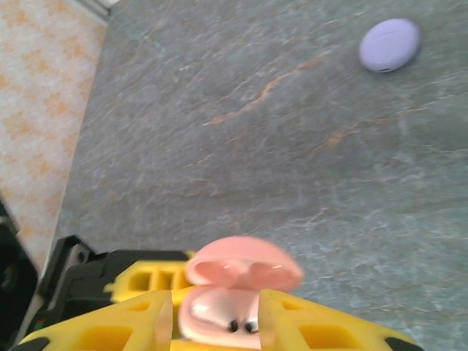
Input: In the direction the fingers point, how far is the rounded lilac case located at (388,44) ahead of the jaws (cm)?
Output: Around 24.7 centimetres forward.
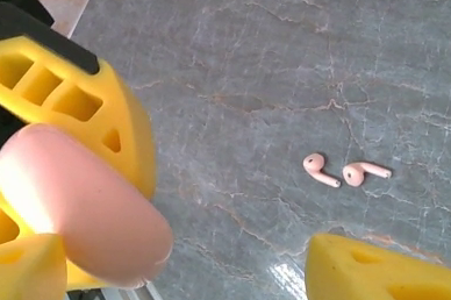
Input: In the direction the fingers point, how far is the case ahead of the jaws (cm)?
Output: Around 0.9 centimetres forward.
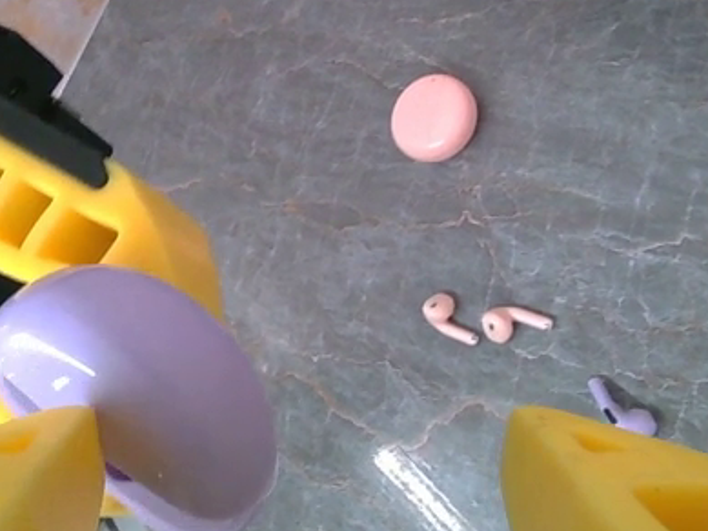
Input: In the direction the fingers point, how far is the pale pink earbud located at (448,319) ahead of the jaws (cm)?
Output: Around 22.7 centimetres forward.
